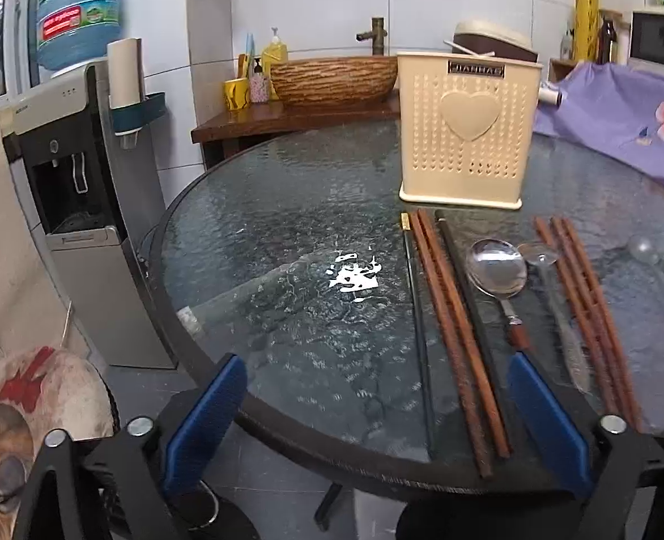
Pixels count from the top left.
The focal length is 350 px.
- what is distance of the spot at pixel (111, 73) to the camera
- 24 in
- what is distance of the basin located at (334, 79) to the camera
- 32 in
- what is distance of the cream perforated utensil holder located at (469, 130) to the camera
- 12 in
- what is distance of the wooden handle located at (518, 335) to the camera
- 7 in
